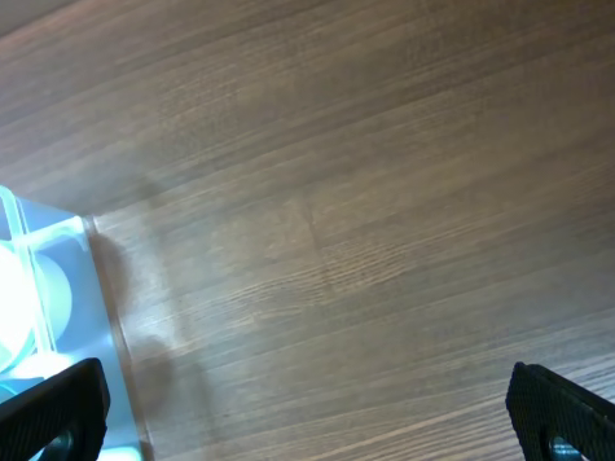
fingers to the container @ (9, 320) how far 41.7 cm
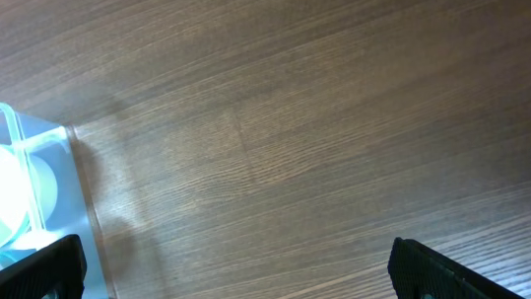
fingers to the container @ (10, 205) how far 41.7 cm
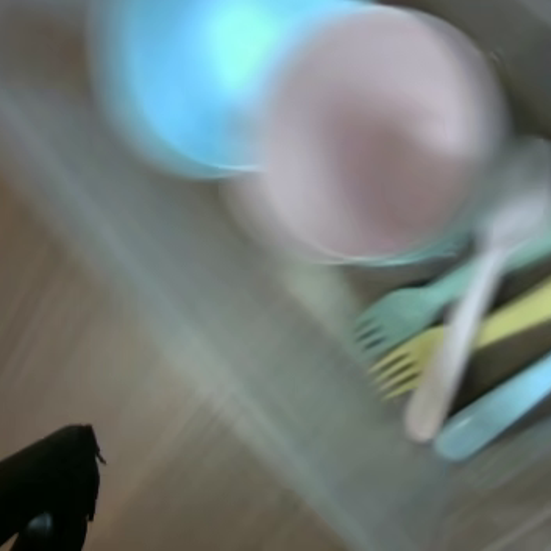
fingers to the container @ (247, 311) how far 20.6 cm
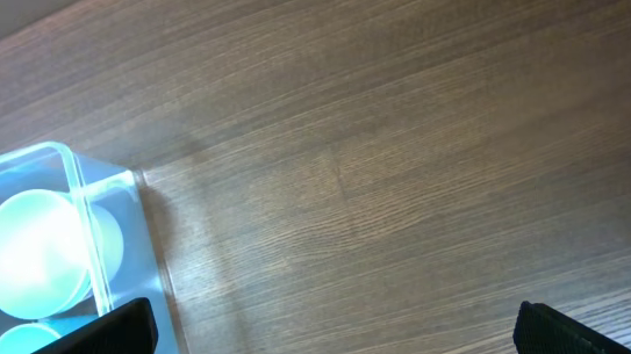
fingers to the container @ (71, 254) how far 41.6 cm
